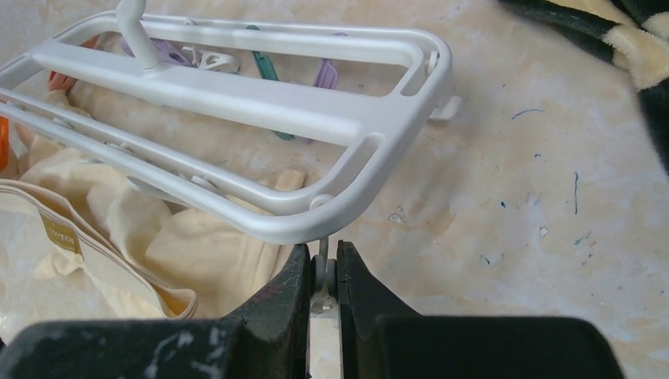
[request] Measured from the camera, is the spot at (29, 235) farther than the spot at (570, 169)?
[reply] Yes.
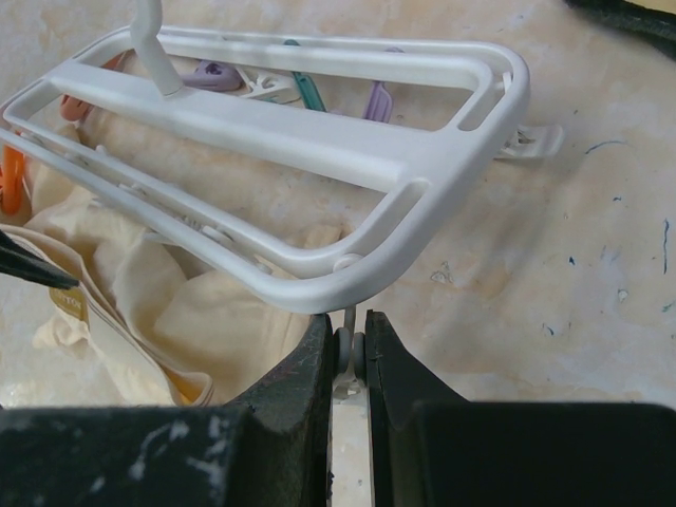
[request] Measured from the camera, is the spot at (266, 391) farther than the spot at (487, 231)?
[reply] No.
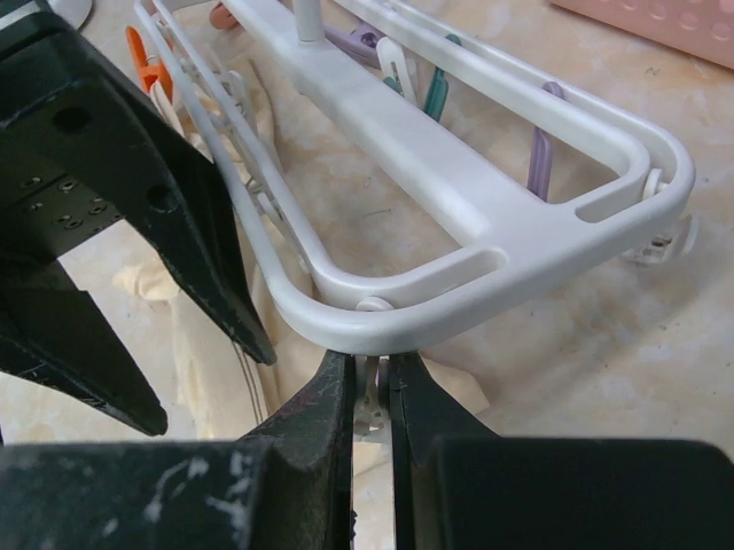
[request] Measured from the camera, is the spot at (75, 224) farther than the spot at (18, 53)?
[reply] Yes.
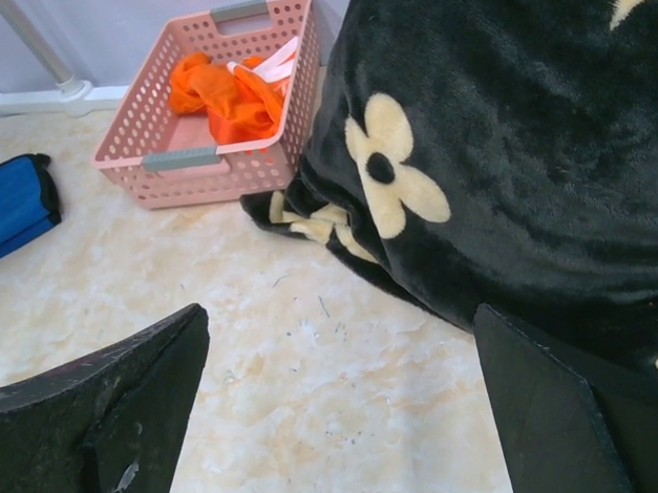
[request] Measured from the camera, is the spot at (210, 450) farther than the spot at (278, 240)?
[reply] No.
